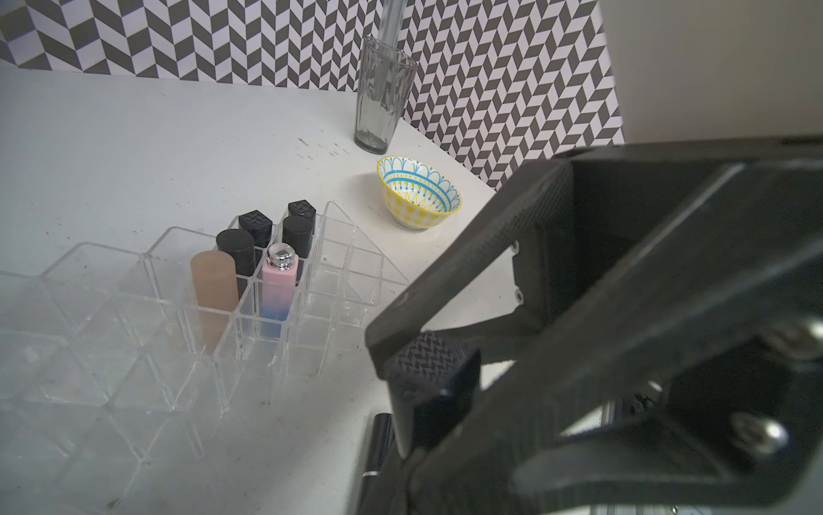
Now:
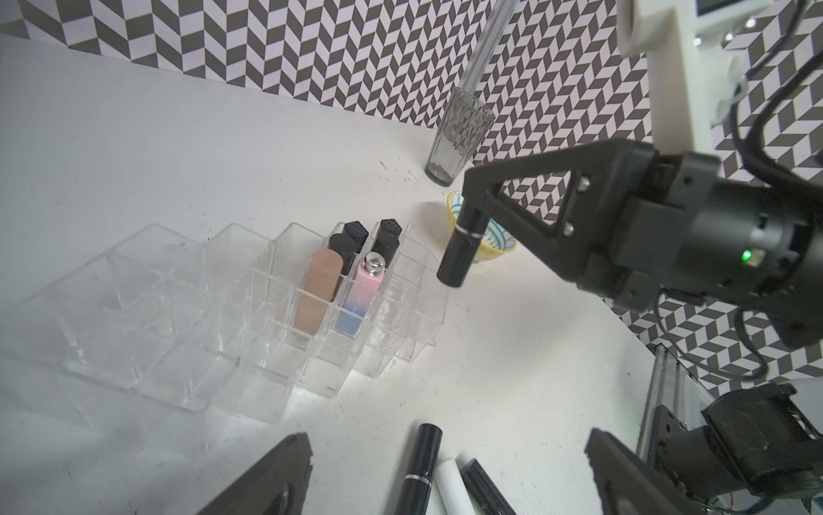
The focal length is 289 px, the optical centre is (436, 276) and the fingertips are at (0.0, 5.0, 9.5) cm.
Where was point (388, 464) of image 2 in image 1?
[344, 465]
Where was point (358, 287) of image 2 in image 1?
[269, 286]
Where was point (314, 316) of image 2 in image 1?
[217, 331]
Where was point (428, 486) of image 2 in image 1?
[387, 479]
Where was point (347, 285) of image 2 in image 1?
[255, 287]
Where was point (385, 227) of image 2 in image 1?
[294, 211]
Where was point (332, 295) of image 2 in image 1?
[235, 302]
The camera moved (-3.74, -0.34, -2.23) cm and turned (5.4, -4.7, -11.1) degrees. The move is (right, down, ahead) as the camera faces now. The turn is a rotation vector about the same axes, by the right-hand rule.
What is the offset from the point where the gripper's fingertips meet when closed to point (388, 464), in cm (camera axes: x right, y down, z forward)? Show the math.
Same point in image 1: (344, 465)
Lens distortion: small
Without the rotation = (344, 465) rotated by (-5.4, 4.7, 11.1) degrees = (326, 480)
Disparity in x = 326 − 388 = -62 px
Pixels from centre = 326 − 436 = -110 px
Depth = (focal length × move right − pixels from centre × move ahead) ÷ disparity = (289 × (-3.74) − (-110) × (-2.23)) ÷ (-62) = (-1080.86 − 245.3) ÷ (-62) = -1326.16 ÷ (-62) = 21.4 cm
Right of the camera ≈ -3.6 cm
Down from the camera ≈ 13.0 cm
Offset = (right, down, depth) − fingertips = (-3.6, 13.0, 21.4) − (0.0, 5.0, 9.5) = (-3.6, 8.0, 11.9) cm
Is that point where the fingertips would close? no
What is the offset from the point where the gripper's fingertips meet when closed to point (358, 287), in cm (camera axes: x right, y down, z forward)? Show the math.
Same point in image 1: (269, 286)
Lens distortion: small
Without the rotation = (269, 286) rotated by (-5.4, 4.7, 11.1) degrees = (297, 283)
Disparity in x = 297 − 358 = -61 px
Pixels from centre = 297 − 436 = -139 px
Depth = (focal length × move right − pixels from centre × move ahead) ÷ disparity = (289 × (-3.74) − (-139) × (-2.23)) ÷ (-61) = (-1080.86 − 309.97) ÷ (-61) = -1390.83 ÷ (-61) = 22.8 cm
Right of the camera = (x − centre x) × depth ÷ focal length = (358 − 436) × 22.8 ÷ 289 = -6.2 cm
Down from the camera = (y − centre y) × depth ÷ focal length = (287 − 276) × 22.8 ÷ 289 = 0.9 cm
Offset = (right, down, depth) − fingertips = (-6.2, 0.9, 22.8) − (0.0, 5.0, 9.5) = (-6.2, -4.1, 13.3) cm
Is that point where the fingertips would close? no
